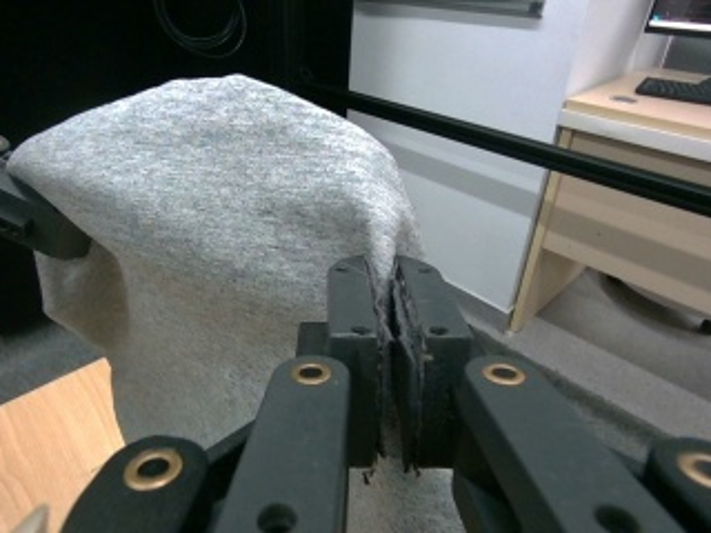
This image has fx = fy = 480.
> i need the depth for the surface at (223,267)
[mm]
Estimated at 134 mm.
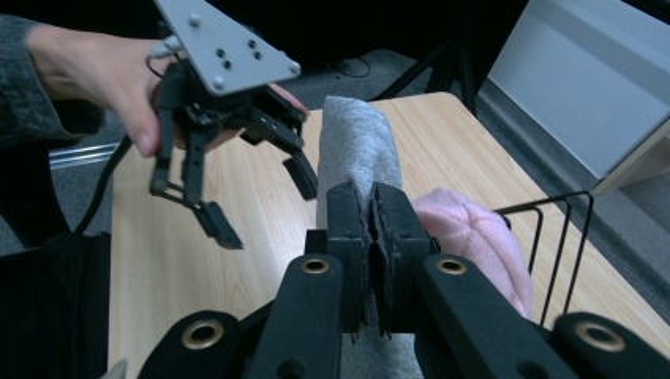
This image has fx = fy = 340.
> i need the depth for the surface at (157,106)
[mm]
Estimated at 232 mm.
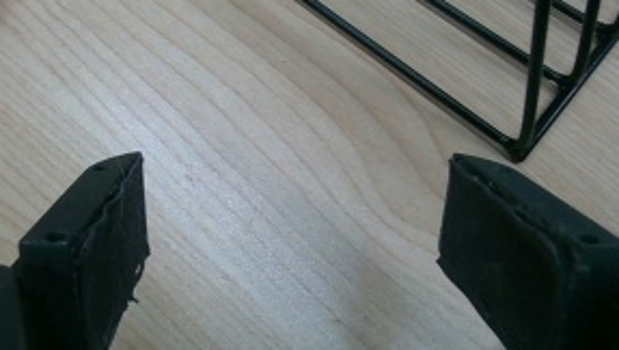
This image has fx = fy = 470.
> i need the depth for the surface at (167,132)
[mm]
Estimated at 148 mm.
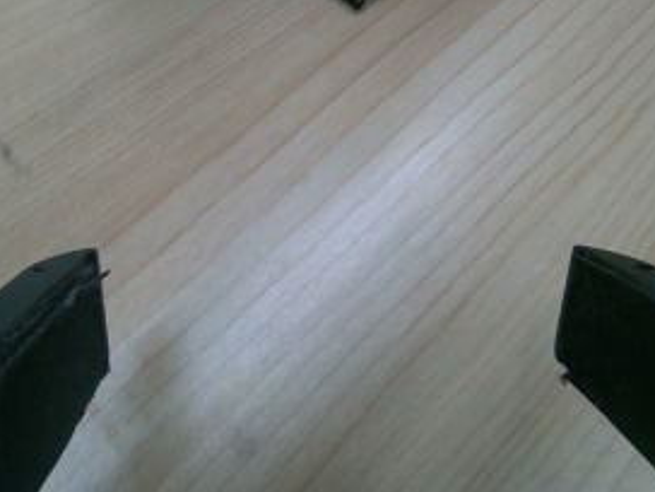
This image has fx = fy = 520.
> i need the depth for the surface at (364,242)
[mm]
Estimated at 138 mm.
